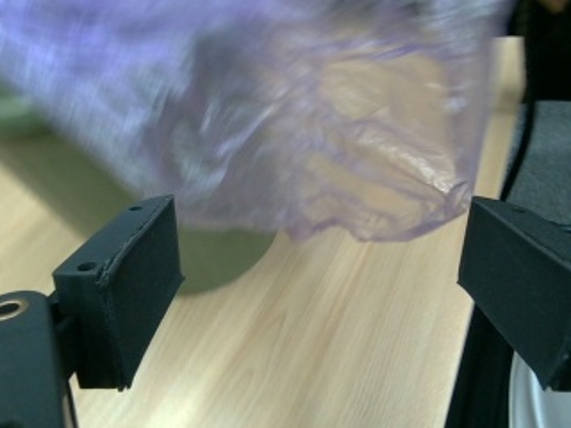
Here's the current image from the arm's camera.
Query: Depth to the point at (382, 291), please. [centimetres]
Result: 29.7 cm
Query: which is nearer, the point at (261, 254) or the point at (454, 289)
Result: the point at (454, 289)
Query: Range to the point at (188, 341) in centimetres?
Result: 29.6 cm
Query: Depth reading at the point at (375, 353) in centimetres?
Result: 26.5 cm
